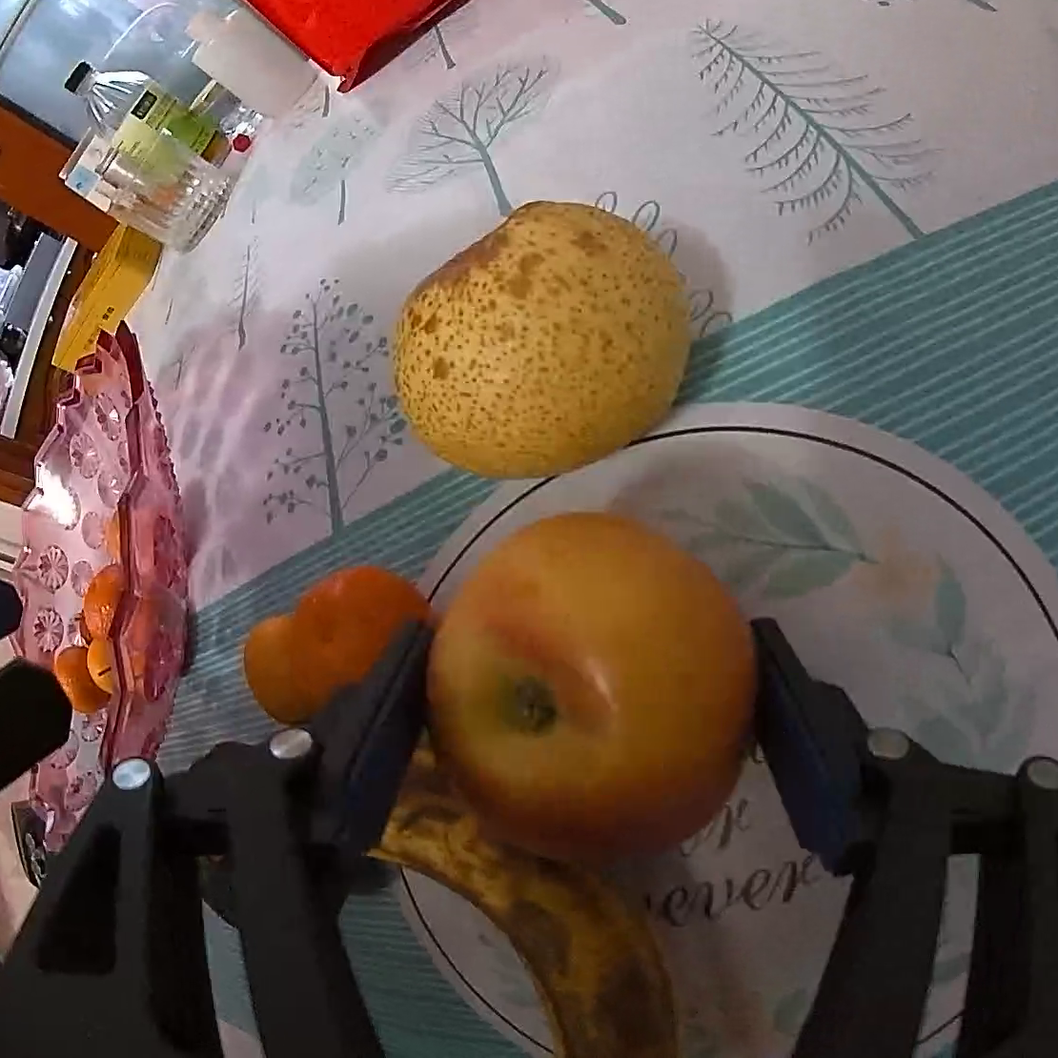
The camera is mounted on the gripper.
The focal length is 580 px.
Question: If pixel rows were numbered from the bottom of the photo upward, which of the speckled yellow pear or the spotted banana would sit on a higher-numbered row?
(a) the spotted banana
(b) the speckled yellow pear
Answer: b

Question: Suppose another picture is butted against this photo's left edge. Is the white plate at x=966, y=581 nearer that shared border than the opposite edge?
(a) yes
(b) no
Answer: b

